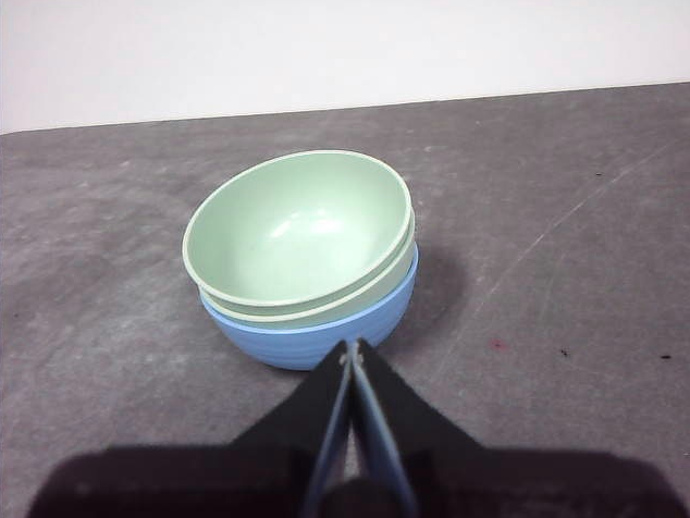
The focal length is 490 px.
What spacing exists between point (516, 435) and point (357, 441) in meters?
0.16

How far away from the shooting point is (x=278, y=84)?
74.9 centimetres

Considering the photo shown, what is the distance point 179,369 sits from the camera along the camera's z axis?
0.32m

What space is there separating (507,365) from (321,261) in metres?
0.15

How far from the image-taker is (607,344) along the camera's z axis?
0.28 meters

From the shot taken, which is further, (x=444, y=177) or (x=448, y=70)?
(x=448, y=70)

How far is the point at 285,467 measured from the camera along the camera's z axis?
55 mm

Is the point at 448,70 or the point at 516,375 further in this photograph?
the point at 448,70

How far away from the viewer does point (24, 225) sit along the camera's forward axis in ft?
1.82

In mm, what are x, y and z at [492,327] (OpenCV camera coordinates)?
(94, 43, 312)

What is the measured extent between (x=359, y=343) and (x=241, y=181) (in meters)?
0.23

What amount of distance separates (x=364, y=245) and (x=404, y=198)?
76 millimetres

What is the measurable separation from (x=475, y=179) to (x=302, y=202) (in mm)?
216

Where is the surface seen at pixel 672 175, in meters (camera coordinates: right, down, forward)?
(0.293, -0.075, 0.436)

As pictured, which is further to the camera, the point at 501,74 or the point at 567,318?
the point at 501,74

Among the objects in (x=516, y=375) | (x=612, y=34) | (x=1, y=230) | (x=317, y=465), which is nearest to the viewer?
(x=317, y=465)

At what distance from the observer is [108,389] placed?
316 mm

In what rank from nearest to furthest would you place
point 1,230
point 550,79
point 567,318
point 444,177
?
point 567,318
point 444,177
point 1,230
point 550,79

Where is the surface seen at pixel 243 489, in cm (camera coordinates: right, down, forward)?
(-1.1, 2.5, 5.3)

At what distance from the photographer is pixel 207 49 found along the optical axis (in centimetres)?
74.1

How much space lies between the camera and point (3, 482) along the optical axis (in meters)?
0.27

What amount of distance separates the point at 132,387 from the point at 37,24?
2.394 feet

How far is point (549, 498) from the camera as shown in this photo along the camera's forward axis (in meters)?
0.05
